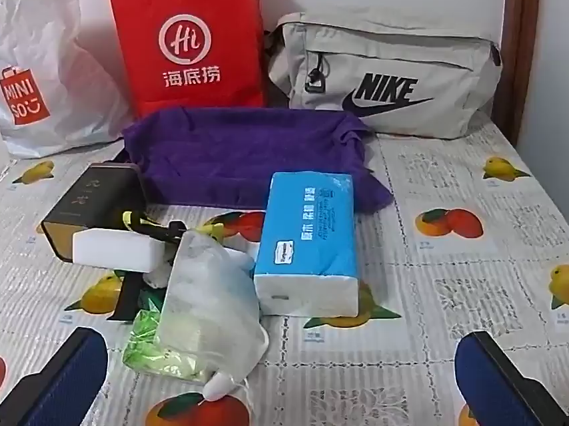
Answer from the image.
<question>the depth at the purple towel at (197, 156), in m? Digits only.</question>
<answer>0.60</answer>
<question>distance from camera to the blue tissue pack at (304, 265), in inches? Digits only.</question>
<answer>14</answer>
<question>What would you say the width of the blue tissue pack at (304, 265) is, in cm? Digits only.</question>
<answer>8</answer>
